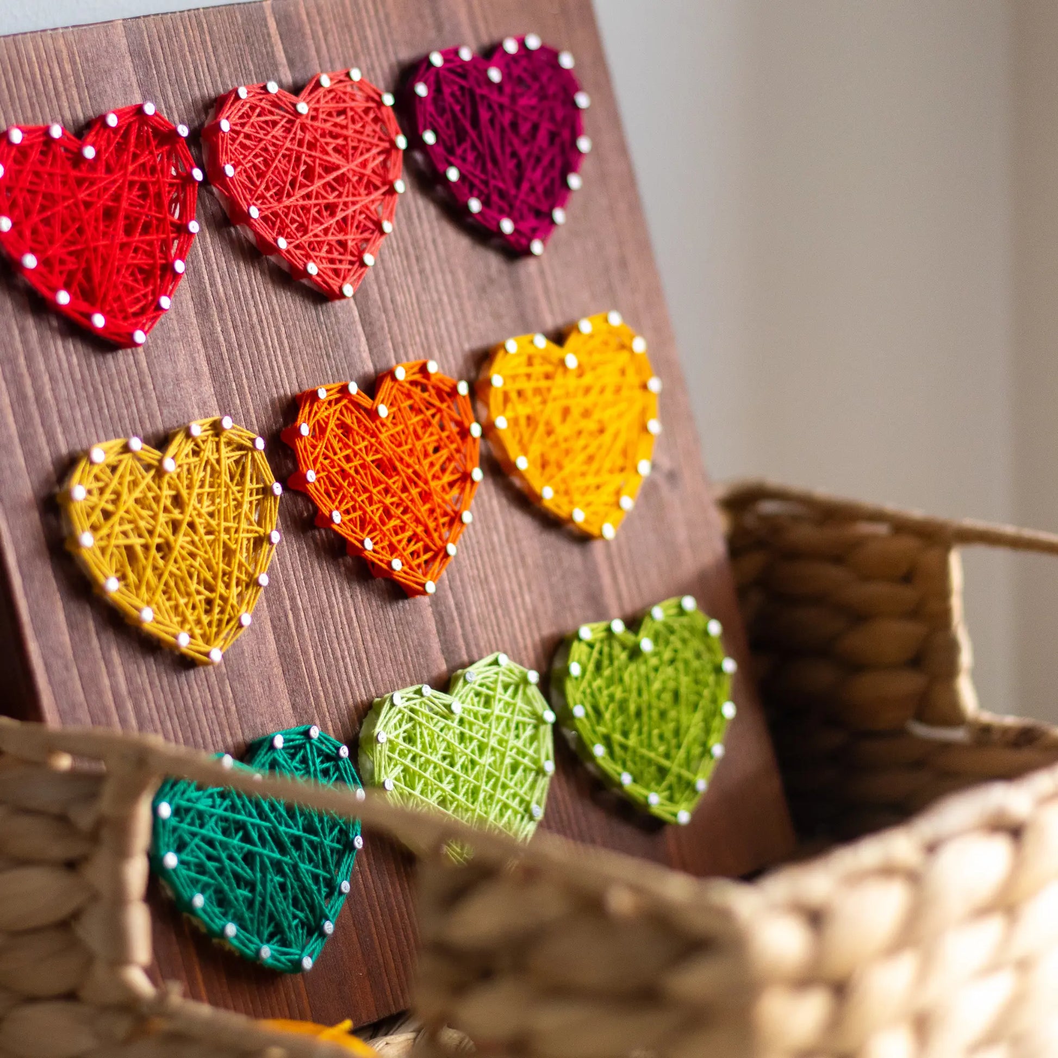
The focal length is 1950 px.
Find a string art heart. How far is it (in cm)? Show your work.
Pixel: (176, 532)
Edge pixels: (137, 437), (217, 661)
Apparent span = sqrt((217 - 137)^2 + (661 - 437)^2) = 238 px
Actual span ≈ 6.0 cm
Distance from the camera = focal length * actual span / apparent span = 1950 * 6.0 / 238 = 49.2 cm
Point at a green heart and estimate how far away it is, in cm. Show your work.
Pixel: (260, 854)
Edge pixels: (246, 958), (277, 731)
Apparent span = sqrt((277 - 246)^2 + (958 - 731)^2) = 229 px
Actual span ≈ 5.7 cm
Distance from the camera = focal length * actual span / apparent span = 1950 * 5.7 / 229 = 48.5 cm
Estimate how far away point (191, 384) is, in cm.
49.8
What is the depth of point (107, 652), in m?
0.47
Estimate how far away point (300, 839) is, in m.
0.50
